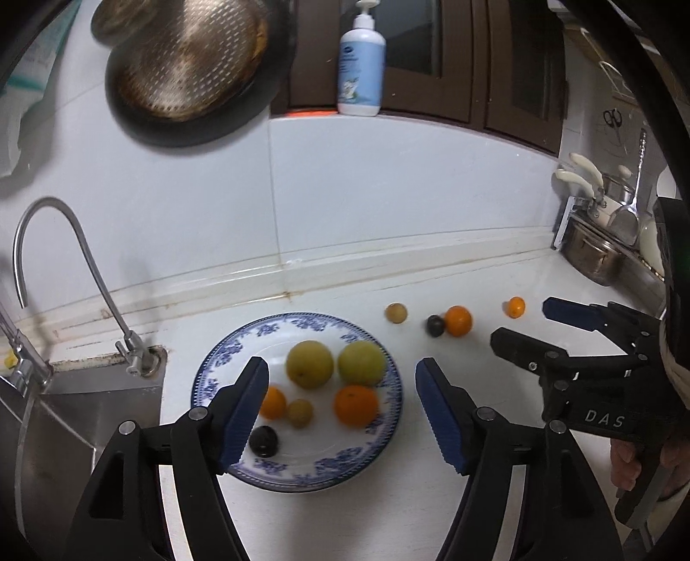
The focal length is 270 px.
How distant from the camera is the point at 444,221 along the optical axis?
0.424 metres

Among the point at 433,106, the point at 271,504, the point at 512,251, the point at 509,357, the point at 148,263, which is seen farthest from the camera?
the point at 512,251

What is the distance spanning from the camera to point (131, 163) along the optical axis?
0.214m

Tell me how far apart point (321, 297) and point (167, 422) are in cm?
26.9

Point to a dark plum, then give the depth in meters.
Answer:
(263, 440), 0.194 meters

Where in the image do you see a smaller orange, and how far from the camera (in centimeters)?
(273, 401), 22.4 centimeters

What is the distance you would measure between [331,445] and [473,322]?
0.260 metres

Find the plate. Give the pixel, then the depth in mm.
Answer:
(390, 414), 229 mm

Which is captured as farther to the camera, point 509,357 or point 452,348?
point 452,348

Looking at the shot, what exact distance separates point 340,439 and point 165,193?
336 mm

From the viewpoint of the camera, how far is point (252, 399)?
0.092 meters

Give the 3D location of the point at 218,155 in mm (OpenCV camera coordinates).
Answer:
(-144, -161, 256)

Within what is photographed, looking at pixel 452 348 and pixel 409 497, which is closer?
pixel 409 497

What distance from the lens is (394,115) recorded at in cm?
34.6

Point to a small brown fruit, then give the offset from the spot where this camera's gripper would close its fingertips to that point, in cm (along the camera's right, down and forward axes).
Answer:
(300, 412), offset (-3.7, 7.3, 9.0)

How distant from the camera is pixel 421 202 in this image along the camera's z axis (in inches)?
15.22

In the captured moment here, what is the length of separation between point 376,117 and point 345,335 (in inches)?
11.24

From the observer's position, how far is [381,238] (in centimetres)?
40.5

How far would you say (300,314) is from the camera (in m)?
0.338

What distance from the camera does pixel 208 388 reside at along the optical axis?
0.244m

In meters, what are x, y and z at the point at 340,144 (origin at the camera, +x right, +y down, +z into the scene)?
(-0.002, -0.187, 0.297)
